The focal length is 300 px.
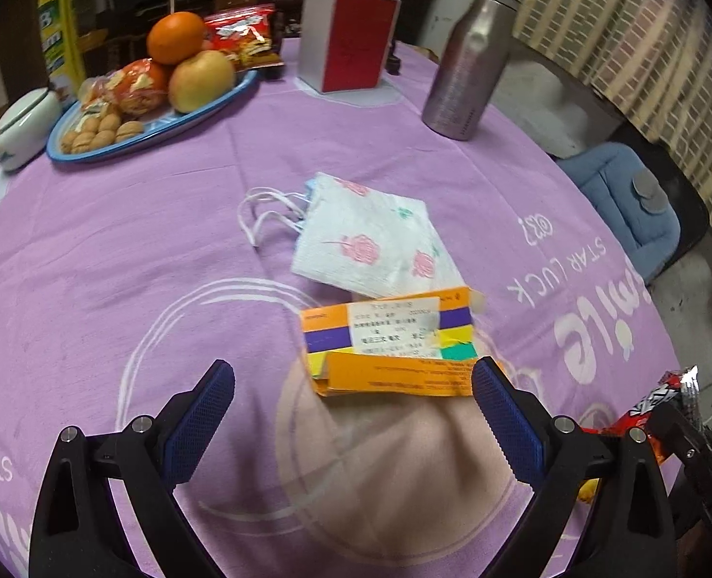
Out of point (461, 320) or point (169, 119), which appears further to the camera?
point (169, 119)

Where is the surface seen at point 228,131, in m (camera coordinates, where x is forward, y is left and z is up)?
(0.254, 0.130, 0.160)

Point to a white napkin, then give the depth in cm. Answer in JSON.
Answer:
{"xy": [367, 239], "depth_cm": 16.6}

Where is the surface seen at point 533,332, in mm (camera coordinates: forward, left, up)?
(197, -134, -34)

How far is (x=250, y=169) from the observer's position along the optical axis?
0.750 ft

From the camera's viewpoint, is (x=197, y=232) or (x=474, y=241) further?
(x=474, y=241)

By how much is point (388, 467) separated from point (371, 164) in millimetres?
241

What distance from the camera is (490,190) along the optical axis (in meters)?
0.273

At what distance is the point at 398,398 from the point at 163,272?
16.9 cm

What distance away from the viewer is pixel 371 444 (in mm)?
145

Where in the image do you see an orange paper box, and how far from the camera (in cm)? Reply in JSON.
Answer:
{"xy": [387, 351], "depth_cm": 16.4}

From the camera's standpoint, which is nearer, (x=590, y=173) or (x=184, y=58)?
(x=184, y=58)

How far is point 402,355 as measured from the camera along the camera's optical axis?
0.539ft

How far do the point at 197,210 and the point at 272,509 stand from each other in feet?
0.678

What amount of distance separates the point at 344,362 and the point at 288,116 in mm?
271

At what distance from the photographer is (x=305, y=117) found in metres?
0.285

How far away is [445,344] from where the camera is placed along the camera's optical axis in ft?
0.567

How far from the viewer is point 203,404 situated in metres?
0.086

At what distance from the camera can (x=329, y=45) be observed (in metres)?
0.264
